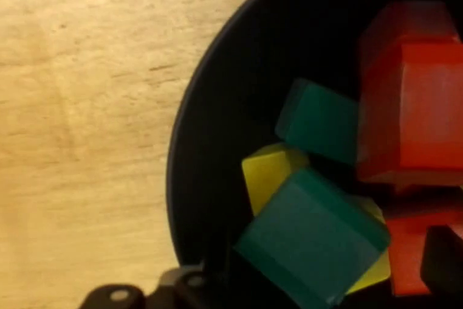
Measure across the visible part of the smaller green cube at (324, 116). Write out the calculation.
Real span ≈ 2.4 cm
Endpoints: (312, 153), (334, 91)
Span in pixels = √((334 - 312)² + (153 - 91)²) = 66 px
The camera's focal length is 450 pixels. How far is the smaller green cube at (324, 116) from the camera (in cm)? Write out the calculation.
Depth = focal length × real span / span in pixels = 450 × 2.4 / 66 = 16.4 cm
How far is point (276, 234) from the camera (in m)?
0.152
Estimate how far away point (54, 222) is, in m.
0.230
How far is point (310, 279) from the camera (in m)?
0.153
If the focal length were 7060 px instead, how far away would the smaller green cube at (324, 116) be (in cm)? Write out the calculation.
Depth = focal length × real span / span in pixels = 7060 × 2.4 / 66 = 256.7 cm
